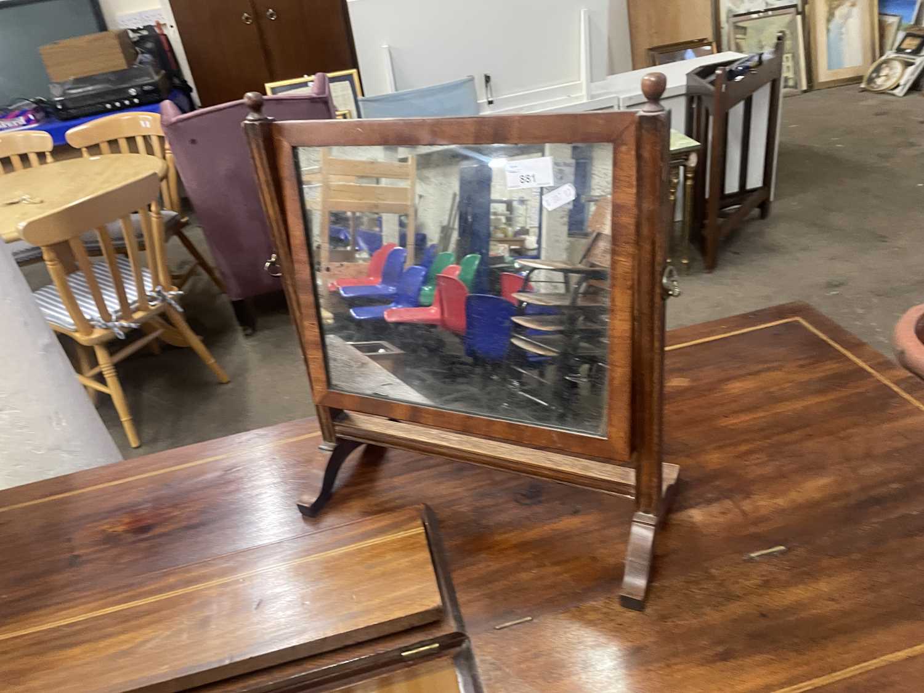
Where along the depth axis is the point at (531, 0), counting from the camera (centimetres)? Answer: Roughly 319 centimetres
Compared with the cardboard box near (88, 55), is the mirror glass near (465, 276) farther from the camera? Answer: No
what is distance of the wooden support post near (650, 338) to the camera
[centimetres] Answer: Roughly 104 centimetres
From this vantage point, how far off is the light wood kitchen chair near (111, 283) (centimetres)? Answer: Roughly 254 centimetres
